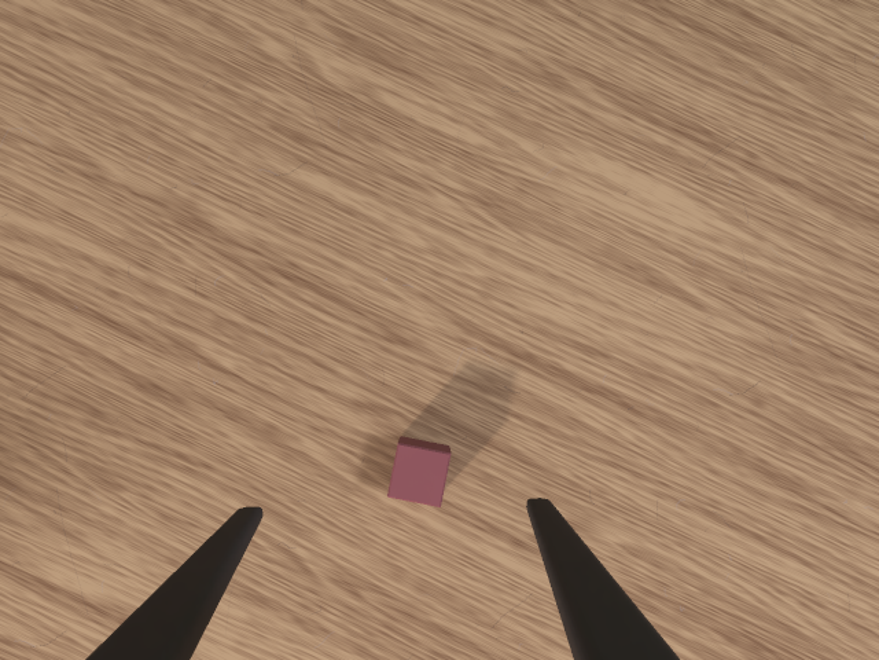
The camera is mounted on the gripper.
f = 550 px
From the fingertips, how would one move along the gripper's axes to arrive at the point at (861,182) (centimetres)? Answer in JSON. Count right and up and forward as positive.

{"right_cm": 29.3, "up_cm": 8.7, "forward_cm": 24.6}

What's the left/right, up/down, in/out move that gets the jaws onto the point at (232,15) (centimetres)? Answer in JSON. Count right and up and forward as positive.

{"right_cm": -11.9, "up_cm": 19.2, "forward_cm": 27.7}

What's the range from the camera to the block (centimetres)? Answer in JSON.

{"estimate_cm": 31.2}

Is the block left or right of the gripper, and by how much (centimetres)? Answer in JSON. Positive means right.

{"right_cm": 0.3}

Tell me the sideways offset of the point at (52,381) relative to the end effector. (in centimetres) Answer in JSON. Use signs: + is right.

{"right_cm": -22.6}

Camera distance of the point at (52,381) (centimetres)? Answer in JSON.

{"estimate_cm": 34.1}

